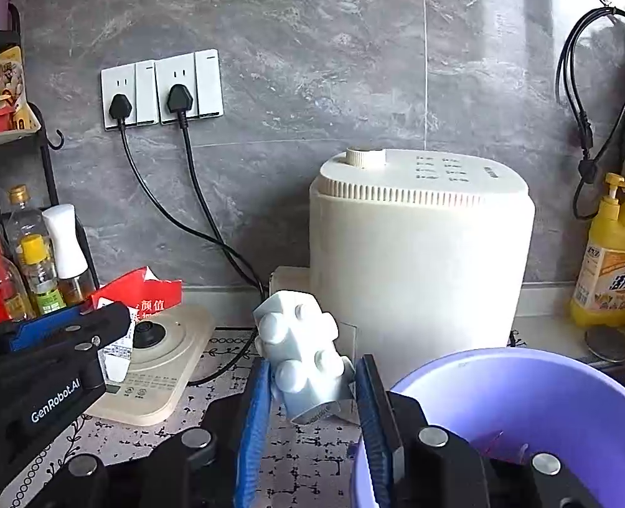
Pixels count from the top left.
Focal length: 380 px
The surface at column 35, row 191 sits 50.2 centimeters from the camera.
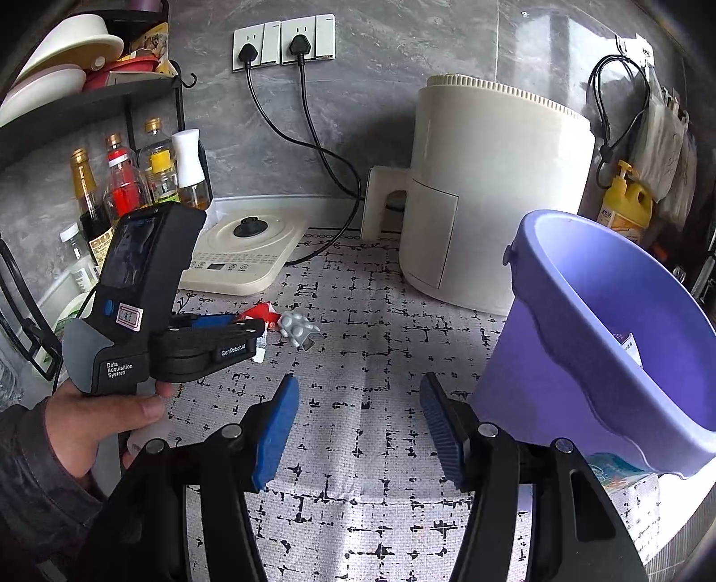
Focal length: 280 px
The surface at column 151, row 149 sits 33.7 centimeters from the camera.
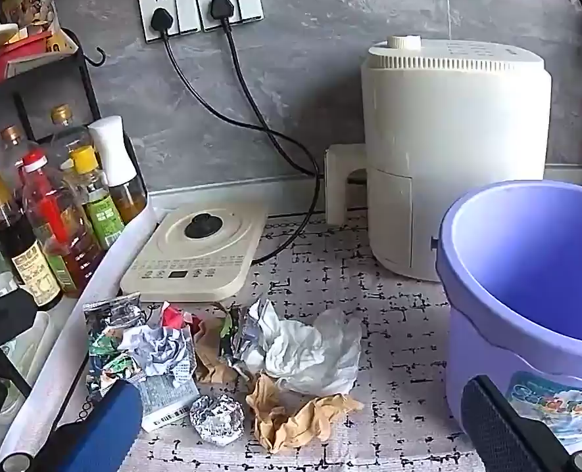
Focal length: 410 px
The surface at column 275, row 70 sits 55.3 centimeters from the camera.
